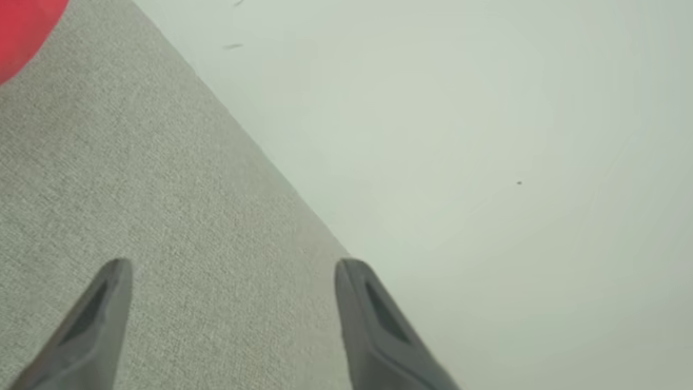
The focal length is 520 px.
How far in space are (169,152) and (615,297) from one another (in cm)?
80.1

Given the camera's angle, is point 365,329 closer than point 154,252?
Yes

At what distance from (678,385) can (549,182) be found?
1.981ft

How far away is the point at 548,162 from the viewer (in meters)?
0.71

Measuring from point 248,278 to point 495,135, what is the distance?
453mm

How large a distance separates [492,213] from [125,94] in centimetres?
56.4

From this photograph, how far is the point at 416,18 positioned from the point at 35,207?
1.567 ft

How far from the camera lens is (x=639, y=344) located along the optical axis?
949 millimetres

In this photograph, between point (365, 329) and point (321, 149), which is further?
point (321, 149)

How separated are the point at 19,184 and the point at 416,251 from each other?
0.63 meters

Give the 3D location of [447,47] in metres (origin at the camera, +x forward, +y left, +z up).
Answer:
(0.603, -0.105, 0.156)

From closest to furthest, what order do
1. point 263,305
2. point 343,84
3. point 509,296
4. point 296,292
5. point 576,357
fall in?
point 263,305 < point 296,292 < point 343,84 < point 509,296 < point 576,357

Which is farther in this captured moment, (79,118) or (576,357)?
(576,357)

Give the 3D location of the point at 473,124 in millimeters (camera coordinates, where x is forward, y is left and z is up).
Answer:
(662, -147, 80)

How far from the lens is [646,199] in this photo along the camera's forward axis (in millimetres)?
769

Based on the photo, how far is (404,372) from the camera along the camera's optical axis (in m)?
0.08

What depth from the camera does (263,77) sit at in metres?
0.58

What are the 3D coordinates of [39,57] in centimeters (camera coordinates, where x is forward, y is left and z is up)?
(22.8, 14.7, 6.9)

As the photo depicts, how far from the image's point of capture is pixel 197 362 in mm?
228

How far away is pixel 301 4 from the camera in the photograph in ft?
1.80

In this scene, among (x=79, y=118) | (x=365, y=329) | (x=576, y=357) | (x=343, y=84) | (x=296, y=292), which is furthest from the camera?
(x=576, y=357)

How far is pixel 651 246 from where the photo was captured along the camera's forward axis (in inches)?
32.28

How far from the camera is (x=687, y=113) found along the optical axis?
704 millimetres
